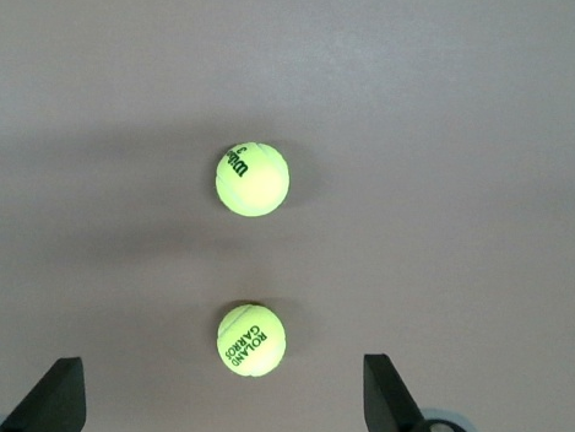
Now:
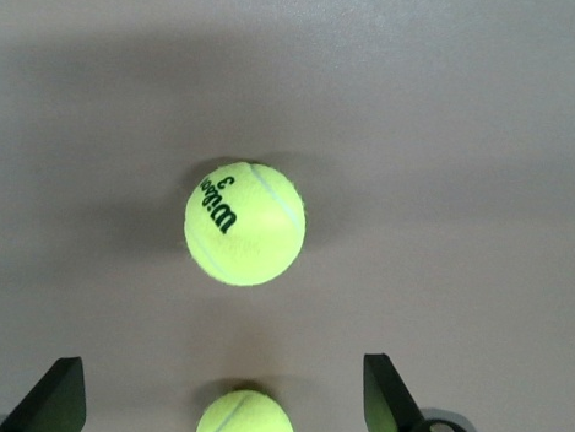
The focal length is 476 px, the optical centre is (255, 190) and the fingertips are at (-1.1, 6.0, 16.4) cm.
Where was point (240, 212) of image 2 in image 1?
[249, 164]
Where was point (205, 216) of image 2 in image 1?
[229, 169]
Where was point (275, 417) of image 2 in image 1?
[271, 317]
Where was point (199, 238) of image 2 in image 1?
[226, 181]
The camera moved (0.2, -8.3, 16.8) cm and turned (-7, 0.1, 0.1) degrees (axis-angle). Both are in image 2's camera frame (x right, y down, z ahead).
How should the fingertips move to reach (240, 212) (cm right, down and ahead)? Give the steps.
Same point in image 1: (249, 164)
Lens distortion: small
With the camera's turn undone = (249, 164) rotated by (7, -0.1, -0.1) degrees = (248, 105)
Shift in y = 105 - 212 = -107 px
Pixels from centre = 105 - 190 = -85 px
Depth = (focal length * move down - pixels from centre * move ahead) / shift = (476 * (-8.3) - (-85) * 16.8) / (-107) = (-3950.8 - (-1428)) / (-107) = -2522.8 / (-107) = 23.6 cm
Right of the camera = (x - centre x) * depth / focal length = (240 - 255) * 23.6 / 476 = -0.7 cm
Down from the camera = (y - centre y) * depth / focal length = (212 - 190) * 23.6 / 476 = 1.1 cm
From the fingertips = (right, down, depth) - fingertips = (-0.7, 1.1, 23.6) - (-1.1, 6.0, 16.4) = (0.4, -4.9, 7.2) cm
Between the fingers? no
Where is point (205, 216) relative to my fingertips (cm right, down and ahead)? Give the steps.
Same point in image 1: (229, 169)
Lens distortion: small
With the camera's turn undone = (229, 169) rotated by (7, -0.1, -0.1) degrees = (228, 110)
Shift in y = 110 - 216 = -106 px
Pixels from centre = 110 - 190 = -80 px
Depth = (focal length * move down - pixels from centre * move ahead) / shift = (476 * (-8.3) - (-80) * 16.8) / (-106) = (-3950.8 - (-1344)) / (-106) = -2606.8 / (-106) = 24.6 cm
Right of the camera = (x - centre x) * depth / focal length = (205 - 255) * 24.6 / 476 = -2.6 cm
Down from the camera = (y - centre y) * depth / focal length = (216 - 190) * 24.6 / 476 = 1.3 cm
From the fingertips = (right, down, depth) - fingertips = (-2.6, 1.3, 24.6) - (-1.1, 6.0, 16.4) = (-1.5, -4.7, 8.2) cm
Between the fingers? no
